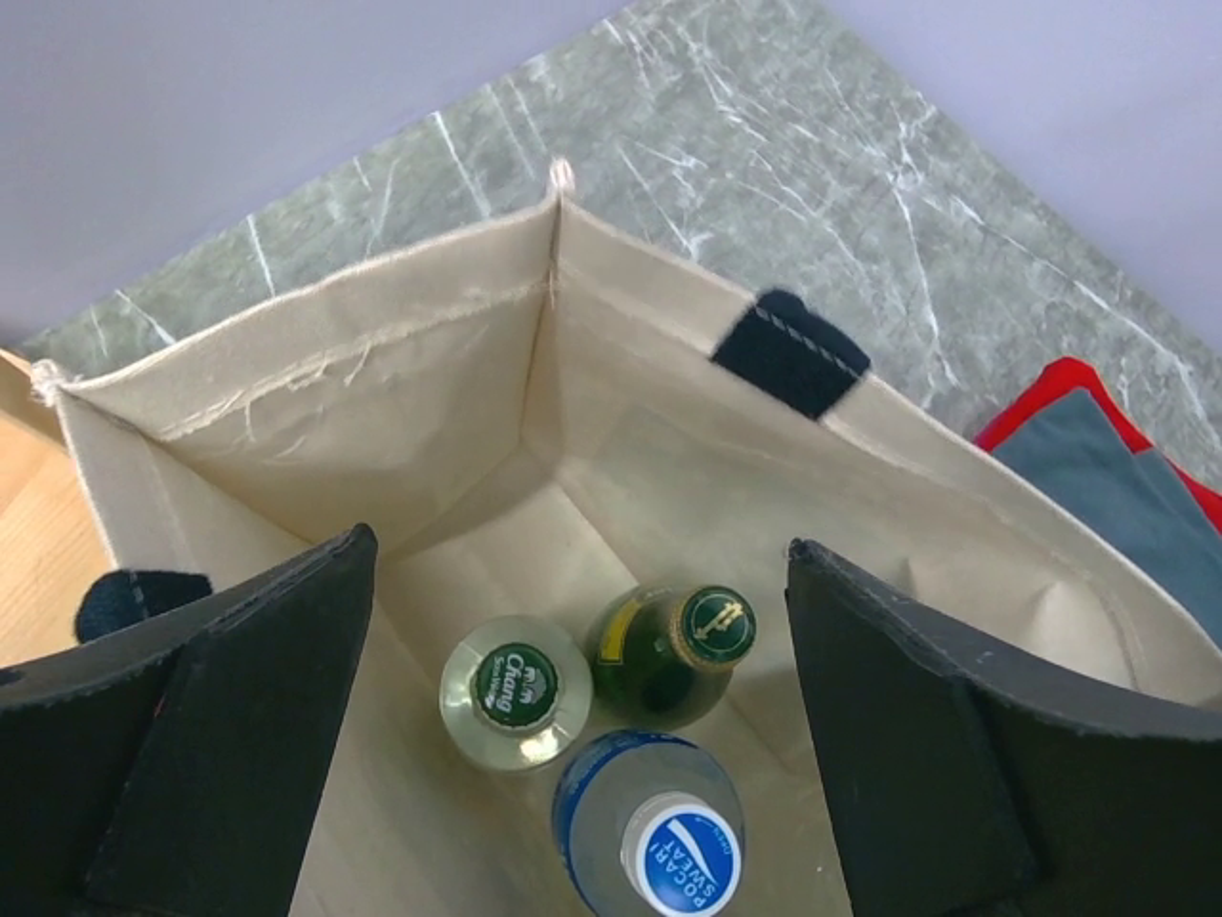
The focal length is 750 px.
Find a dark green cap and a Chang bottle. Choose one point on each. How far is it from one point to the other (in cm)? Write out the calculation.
Dark green cap: at (516, 686), depth ≈ 24.7 cm
Chang bottle: at (673, 682), depth ≈ 29.2 cm
Gap in the image plane ≈ 5.7 cm
Depth gap = 29.2 − 24.7 = 4.5 cm
Total distance = √(gap in the image plane² + depth gap²) = √(5.7² + 4.5²) = 7.3 cm
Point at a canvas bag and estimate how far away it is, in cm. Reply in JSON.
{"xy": [468, 444], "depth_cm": 35.3}
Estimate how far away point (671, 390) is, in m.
0.253
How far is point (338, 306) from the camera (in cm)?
20.9
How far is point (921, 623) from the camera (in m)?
0.098
